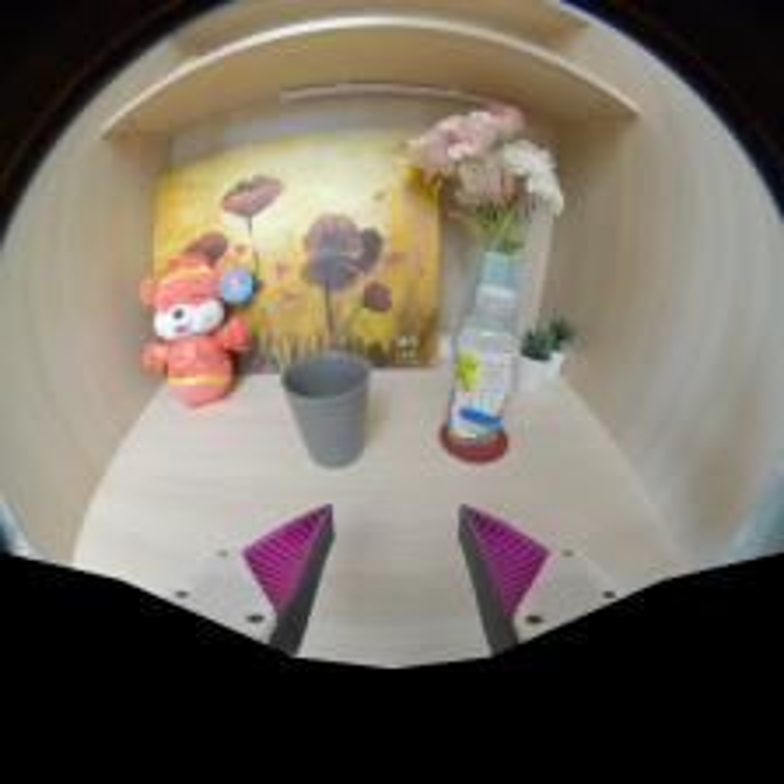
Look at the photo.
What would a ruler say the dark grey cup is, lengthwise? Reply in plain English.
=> The actual length of the dark grey cup is close to 117 mm.
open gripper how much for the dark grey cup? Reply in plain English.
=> The real width of the dark grey cup is roughly 69 mm.
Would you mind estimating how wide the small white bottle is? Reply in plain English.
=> Side to side, the width of the small white bottle is about 58 mm.
